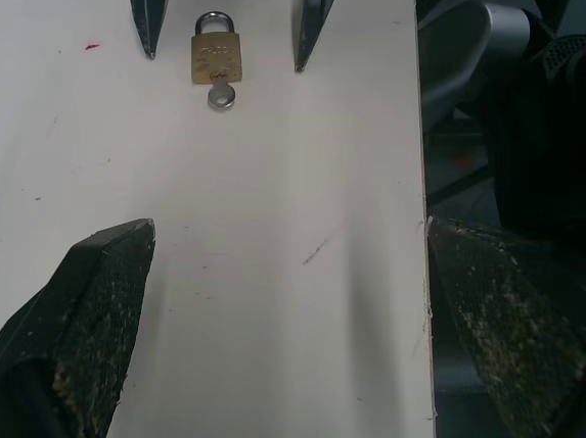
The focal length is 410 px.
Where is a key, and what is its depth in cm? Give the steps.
Location: (216, 65)
Edge pixels: (191, 60), (240, 60)
Size in the image = 240 - 191 = 49 px
True size ≈ 2.3 cm
Distance from the camera = focal length × true size / size in the image = 410 × 2.3 / 49 = 19.2 cm
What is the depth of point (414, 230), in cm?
16.2
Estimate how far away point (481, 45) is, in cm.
34.3
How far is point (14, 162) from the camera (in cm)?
16.8
